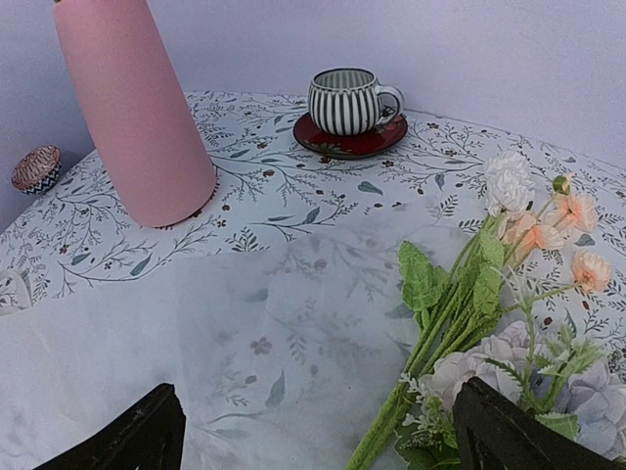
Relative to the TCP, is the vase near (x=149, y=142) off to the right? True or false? False.
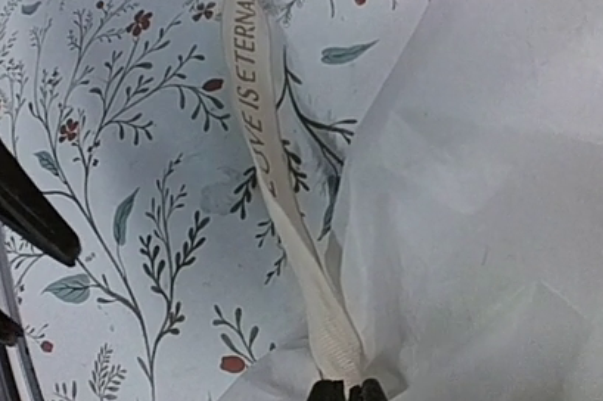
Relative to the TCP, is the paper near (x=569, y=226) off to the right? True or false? True.
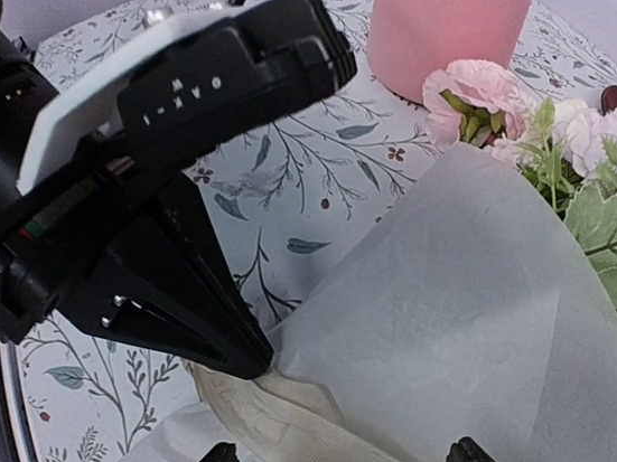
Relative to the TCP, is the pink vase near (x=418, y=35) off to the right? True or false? True.
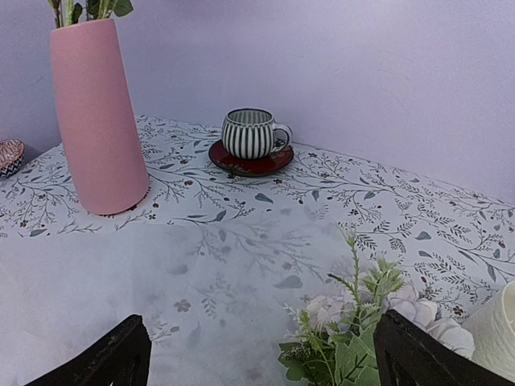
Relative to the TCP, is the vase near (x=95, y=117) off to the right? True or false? False.
